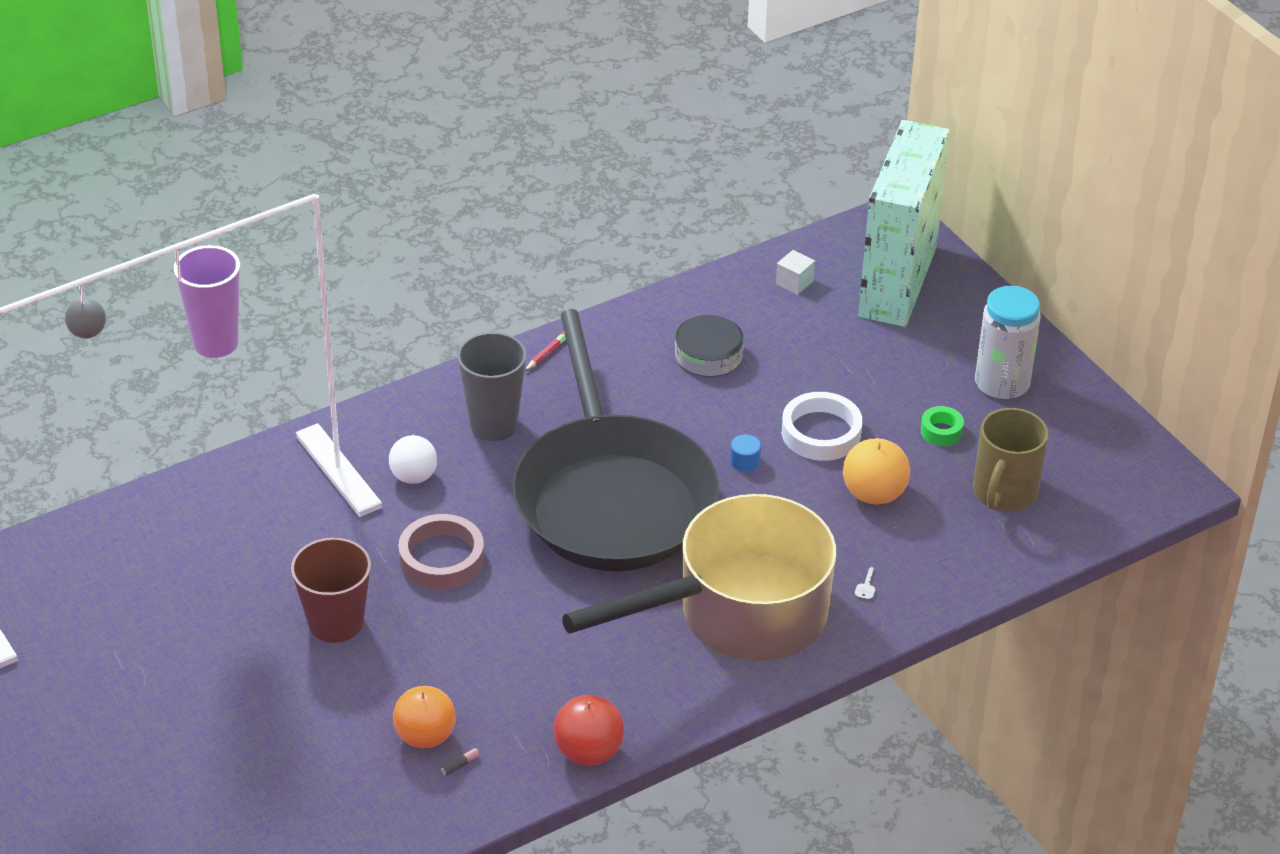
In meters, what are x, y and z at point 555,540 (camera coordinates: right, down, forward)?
(-0.098, 0.131, 3.118)

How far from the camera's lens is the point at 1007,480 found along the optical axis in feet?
10.291

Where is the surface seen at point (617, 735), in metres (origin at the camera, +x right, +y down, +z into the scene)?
(-0.024, 0.326, 2.848)

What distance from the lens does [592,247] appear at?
492.9cm

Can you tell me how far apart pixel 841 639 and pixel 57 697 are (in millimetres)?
866

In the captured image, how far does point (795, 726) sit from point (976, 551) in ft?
3.400

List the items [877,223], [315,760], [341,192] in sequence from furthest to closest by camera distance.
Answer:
[341,192] → [877,223] → [315,760]

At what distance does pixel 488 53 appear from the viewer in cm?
536.9

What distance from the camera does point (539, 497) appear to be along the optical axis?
3169 mm

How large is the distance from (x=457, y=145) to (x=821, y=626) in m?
2.330

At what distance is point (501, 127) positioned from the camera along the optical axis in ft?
17.032

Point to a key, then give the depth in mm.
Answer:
(865,588), 3070 mm

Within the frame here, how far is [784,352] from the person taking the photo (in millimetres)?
3371

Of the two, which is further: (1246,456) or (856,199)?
(856,199)

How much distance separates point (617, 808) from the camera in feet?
13.047

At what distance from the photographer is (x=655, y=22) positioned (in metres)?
5.458

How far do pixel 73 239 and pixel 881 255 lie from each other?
6.792 feet

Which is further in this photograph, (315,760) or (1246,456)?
(1246,456)
